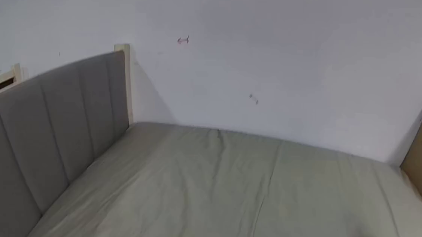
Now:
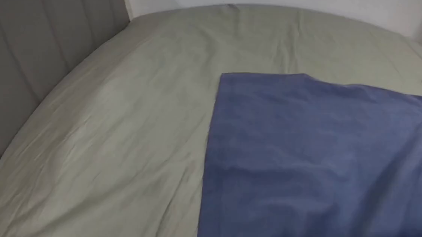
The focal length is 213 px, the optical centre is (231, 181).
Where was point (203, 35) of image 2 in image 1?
[184, 188]
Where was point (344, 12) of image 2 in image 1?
[322, 143]
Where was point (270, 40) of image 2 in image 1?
[238, 206]
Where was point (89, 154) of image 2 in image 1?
out of view
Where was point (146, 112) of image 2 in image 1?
out of view
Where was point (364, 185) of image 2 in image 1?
out of view
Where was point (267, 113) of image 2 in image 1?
out of view
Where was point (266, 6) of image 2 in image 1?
[250, 137]
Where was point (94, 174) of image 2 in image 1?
out of view
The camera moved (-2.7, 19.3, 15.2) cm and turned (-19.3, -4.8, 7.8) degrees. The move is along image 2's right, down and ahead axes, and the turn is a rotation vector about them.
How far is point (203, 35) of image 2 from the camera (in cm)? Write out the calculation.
Match in image 1: (184, 188)
Lens distortion: too large to triangulate
Depth by eye: about 44.7 cm
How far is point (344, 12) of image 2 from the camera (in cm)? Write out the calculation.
Match in image 1: (322, 143)
Lens distortion: too large to triangulate
Depth by eye: about 65.2 cm
